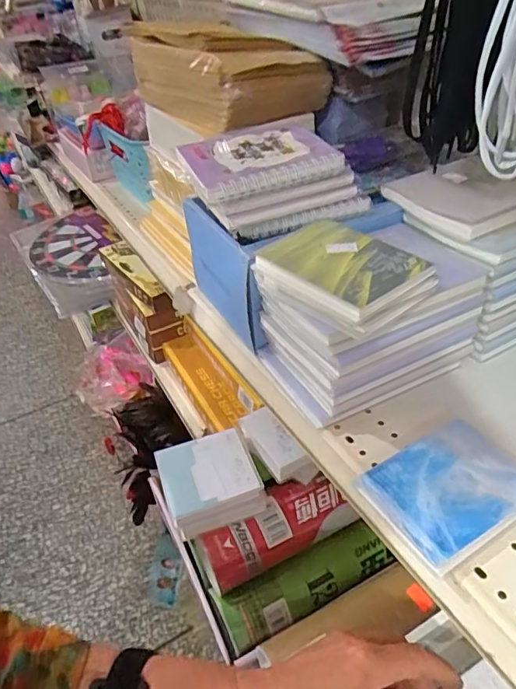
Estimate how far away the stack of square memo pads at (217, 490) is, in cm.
48.5
